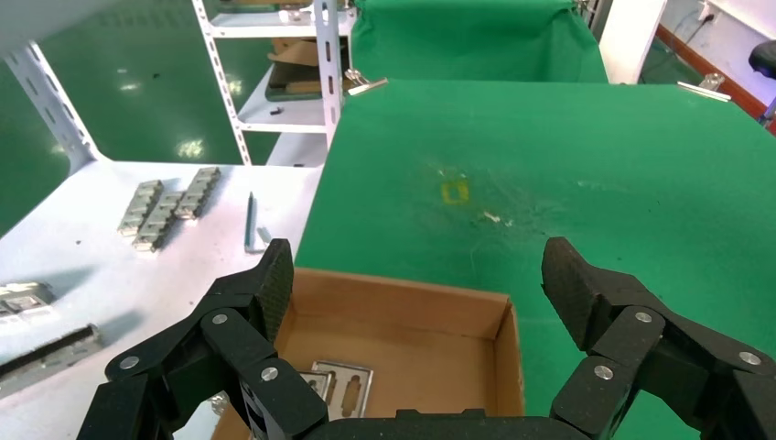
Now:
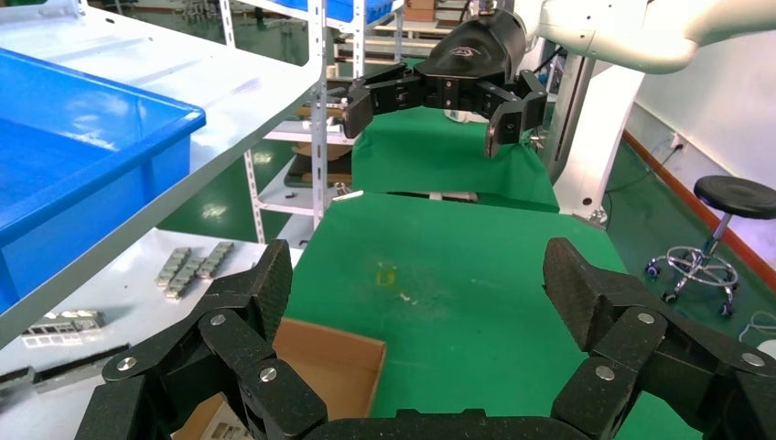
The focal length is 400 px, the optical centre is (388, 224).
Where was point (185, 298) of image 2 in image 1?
[164, 250]
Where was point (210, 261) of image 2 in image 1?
[191, 195]
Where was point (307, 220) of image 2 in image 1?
[299, 139]
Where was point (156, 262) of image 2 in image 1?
[117, 204]
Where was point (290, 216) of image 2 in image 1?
[279, 136]
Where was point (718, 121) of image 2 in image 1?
out of view
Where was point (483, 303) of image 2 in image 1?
[608, 215]
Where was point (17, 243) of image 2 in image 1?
out of view
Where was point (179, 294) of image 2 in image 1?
[156, 245]
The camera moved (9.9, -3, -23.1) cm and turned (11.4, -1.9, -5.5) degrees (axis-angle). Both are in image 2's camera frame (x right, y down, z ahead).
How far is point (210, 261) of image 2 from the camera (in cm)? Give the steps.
Same point in image 1: (191, 195)
Lens distortion: small
With the camera's turn undone = (191, 195) rotated by (-11.4, 1.9, 5.5) degrees = (207, 257)
Parallax in y = 257 − 261 = -4 px, too small to triangulate
Depth ≈ 84.6 cm
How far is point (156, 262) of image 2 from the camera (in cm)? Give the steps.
Same point in image 1: (117, 204)
Lens distortion: small
With the camera's turn undone = (117, 204) rotated by (-11.4, 1.9, 5.5) degrees = (134, 259)
Parallax in x = 134 − 156 = -22 px
Pixels from centre = 134 − 388 = -254 px
Depth = (focal length × move right − pixels from centre × move ahead) ÷ parallax = (400 × 9.9 − (-254) × (-23.1)) ÷ (-22) = (3960 − 5867.4) ÷ (-22) = -1907.4 ÷ (-22) = 86.7 cm
